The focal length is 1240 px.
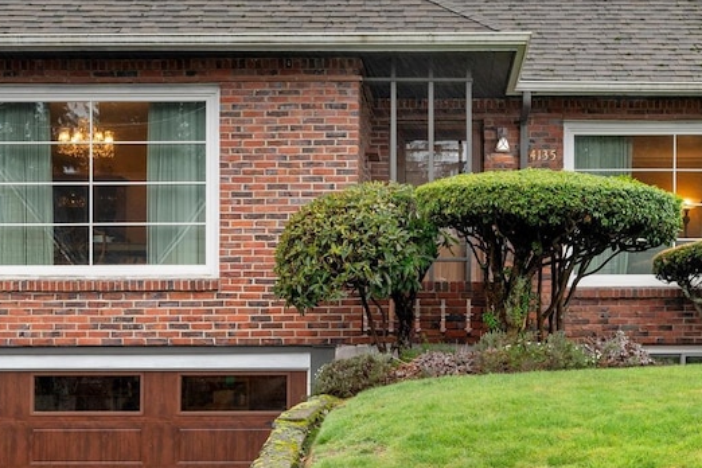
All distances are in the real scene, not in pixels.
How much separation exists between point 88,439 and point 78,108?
294 cm

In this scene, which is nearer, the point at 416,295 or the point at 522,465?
the point at 522,465

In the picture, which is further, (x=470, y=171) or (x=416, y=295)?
(x=470, y=171)

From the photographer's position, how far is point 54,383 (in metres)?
11.0

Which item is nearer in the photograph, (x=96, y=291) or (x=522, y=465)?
(x=522, y=465)

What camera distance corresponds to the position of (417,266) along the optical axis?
9944 millimetres

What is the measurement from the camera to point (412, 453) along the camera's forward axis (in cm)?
695

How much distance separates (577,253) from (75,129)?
4503 mm

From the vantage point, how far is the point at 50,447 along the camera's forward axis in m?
10.9

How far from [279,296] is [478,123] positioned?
13.1 feet

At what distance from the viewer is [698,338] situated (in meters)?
12.7

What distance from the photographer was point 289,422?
8.32m

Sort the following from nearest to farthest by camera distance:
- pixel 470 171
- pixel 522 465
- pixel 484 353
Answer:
pixel 522 465 → pixel 484 353 → pixel 470 171

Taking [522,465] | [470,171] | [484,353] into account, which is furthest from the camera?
[470,171]

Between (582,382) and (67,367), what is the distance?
472 cm

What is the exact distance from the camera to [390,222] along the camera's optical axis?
9.70 metres

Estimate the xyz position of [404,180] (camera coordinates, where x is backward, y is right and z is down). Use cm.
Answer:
(-1371, 58, -59)

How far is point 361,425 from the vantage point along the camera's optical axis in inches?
304

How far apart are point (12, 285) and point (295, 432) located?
12.7 feet

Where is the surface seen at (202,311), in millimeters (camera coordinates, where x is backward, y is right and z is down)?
(-10852, -1303, 678)

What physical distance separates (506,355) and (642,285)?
12.2 ft

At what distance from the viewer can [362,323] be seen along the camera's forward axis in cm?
1093

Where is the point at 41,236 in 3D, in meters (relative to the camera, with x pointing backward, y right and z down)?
(-10.94, -2.76, 0.02)
